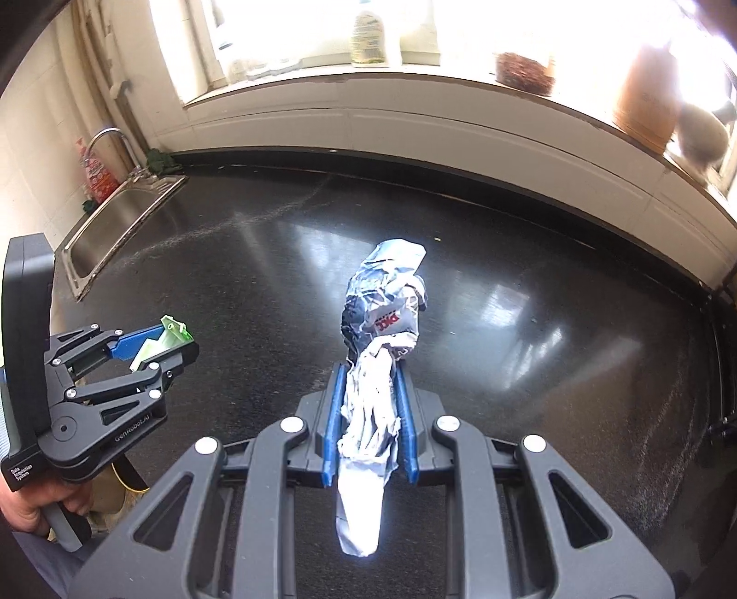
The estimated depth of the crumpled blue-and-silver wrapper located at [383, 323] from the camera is 0.112 m.
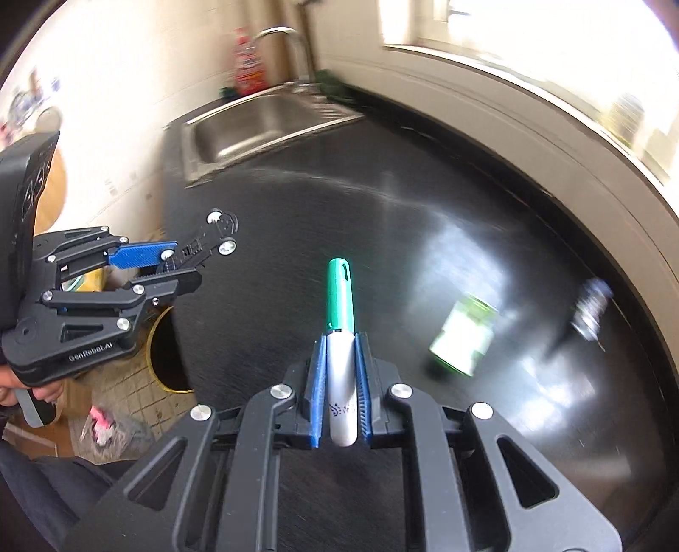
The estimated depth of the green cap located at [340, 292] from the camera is 0.136 m.
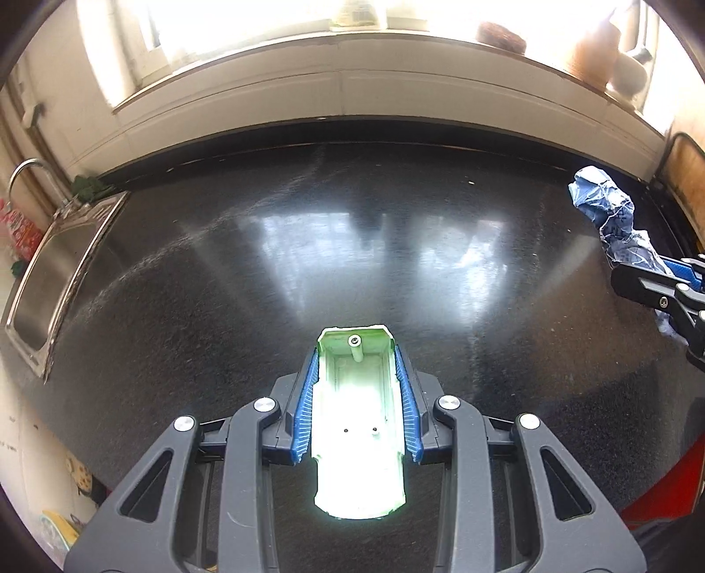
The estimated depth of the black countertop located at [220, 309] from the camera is 0.232 m.
